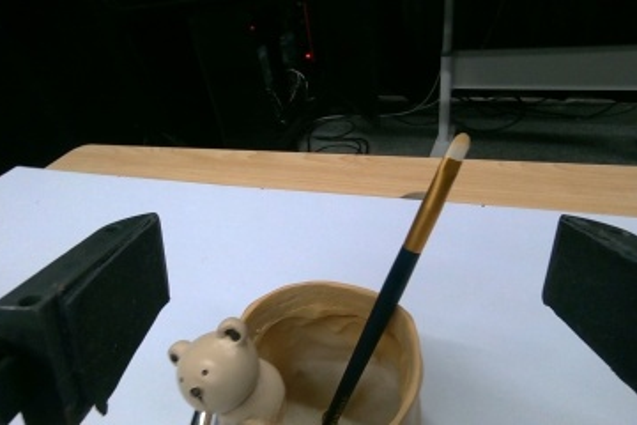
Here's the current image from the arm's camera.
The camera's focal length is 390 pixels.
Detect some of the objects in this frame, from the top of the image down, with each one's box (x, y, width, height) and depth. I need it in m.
1. paintbrush: [322, 133, 149, 292], 0.134 m
2. beige bear cup: [242, 282, 181, 143], 0.185 m

